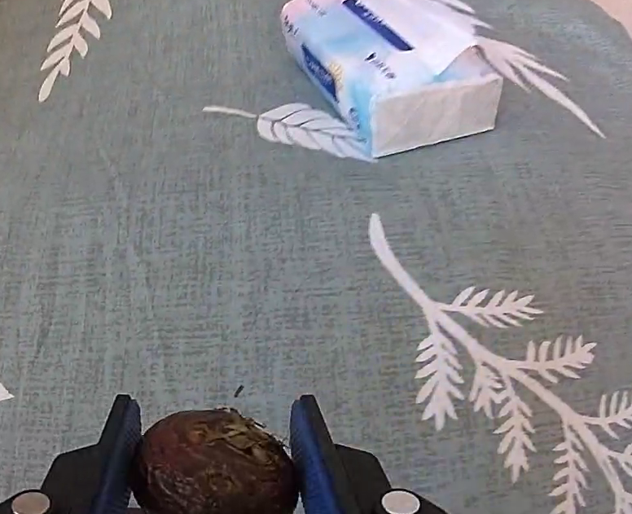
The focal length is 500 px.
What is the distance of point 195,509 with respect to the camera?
0.314 ft

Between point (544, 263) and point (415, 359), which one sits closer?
point (415, 359)

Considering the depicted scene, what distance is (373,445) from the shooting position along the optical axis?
7.44 inches

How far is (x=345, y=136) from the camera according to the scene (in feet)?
0.960

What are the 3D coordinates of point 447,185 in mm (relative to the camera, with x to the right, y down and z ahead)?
(74, -39, 270)

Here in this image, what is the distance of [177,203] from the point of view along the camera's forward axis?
0.257 meters

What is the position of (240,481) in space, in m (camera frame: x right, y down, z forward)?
(-0.015, 0.049, 0.100)

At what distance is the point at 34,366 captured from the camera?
0.200 m

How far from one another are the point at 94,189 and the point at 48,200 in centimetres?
2.9

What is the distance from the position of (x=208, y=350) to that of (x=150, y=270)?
0.053m

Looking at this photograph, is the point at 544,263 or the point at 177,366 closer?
the point at 177,366

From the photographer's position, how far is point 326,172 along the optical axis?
0.272 m

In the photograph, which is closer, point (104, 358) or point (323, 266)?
point (104, 358)

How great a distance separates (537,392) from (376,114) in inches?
6.18

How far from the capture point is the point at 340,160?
0.912 ft

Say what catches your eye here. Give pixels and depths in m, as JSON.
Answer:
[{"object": "dark brown fruit", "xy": [215, 480], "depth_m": 0.098}, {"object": "tissue box", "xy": [392, 74], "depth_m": 0.254}]

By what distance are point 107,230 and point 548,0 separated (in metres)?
0.436

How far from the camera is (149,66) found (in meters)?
0.331
